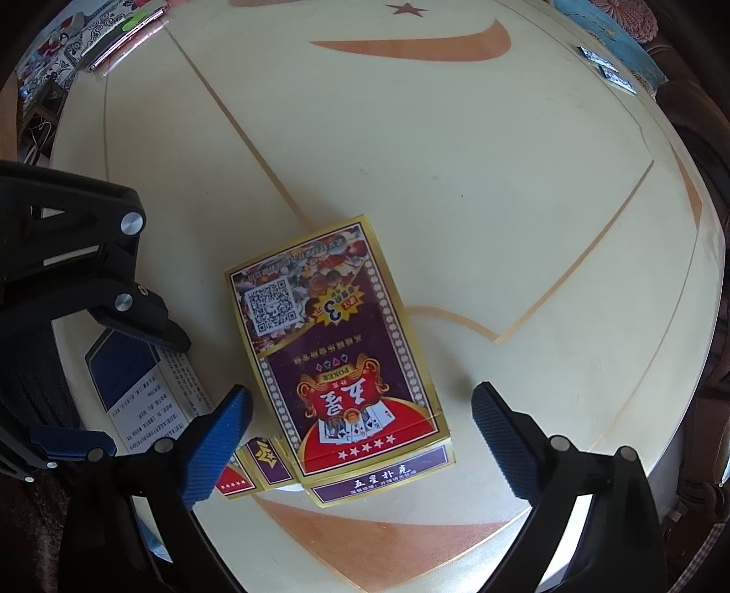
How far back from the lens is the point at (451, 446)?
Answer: 9 cm
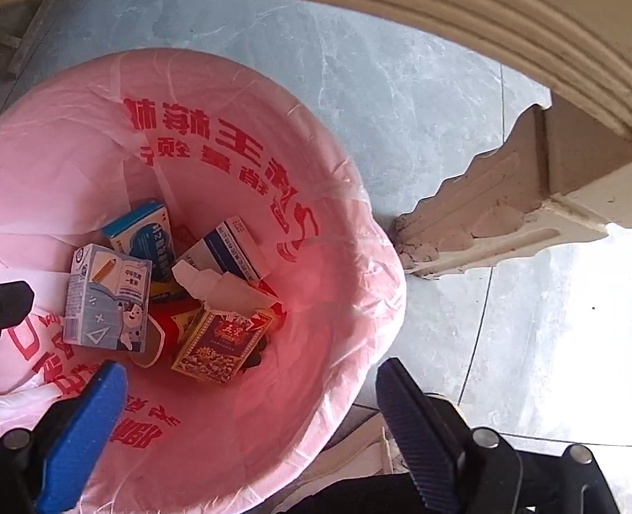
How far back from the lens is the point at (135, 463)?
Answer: 18 cm
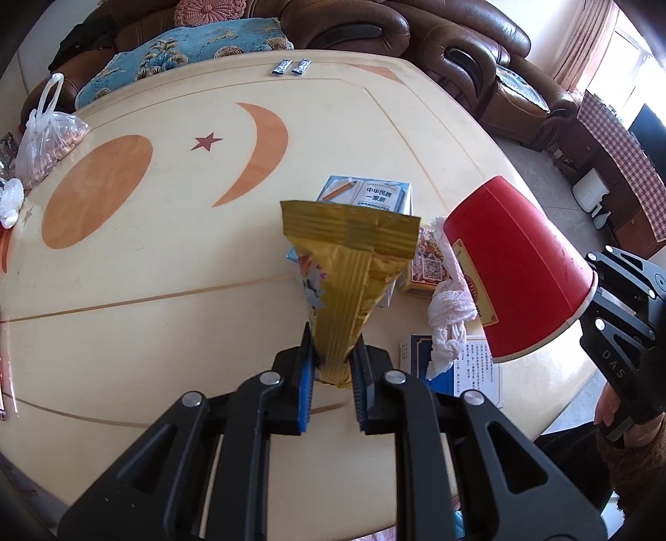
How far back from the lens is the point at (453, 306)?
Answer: 15 cm
